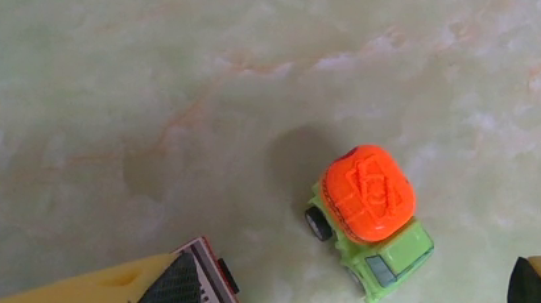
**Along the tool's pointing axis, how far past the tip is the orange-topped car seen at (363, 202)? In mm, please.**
55 mm

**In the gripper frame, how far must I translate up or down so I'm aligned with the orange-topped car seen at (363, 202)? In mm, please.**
down: 38 mm

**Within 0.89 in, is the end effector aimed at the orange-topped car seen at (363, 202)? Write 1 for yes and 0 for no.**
0

